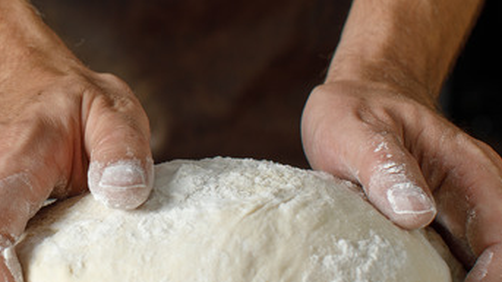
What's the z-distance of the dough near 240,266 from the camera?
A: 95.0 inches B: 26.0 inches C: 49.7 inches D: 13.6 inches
B: 26.0 inches

